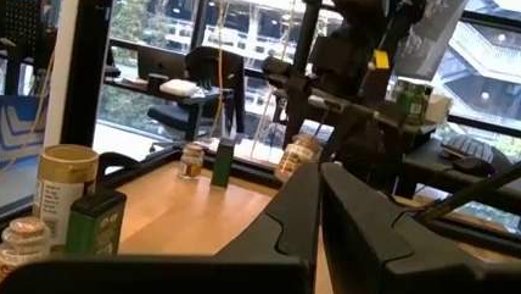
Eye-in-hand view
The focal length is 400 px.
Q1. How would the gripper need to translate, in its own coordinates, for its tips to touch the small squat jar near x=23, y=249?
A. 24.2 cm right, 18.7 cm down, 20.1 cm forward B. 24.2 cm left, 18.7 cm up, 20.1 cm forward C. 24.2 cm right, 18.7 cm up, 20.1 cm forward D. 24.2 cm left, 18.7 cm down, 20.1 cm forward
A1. D

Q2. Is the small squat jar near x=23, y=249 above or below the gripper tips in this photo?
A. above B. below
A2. B

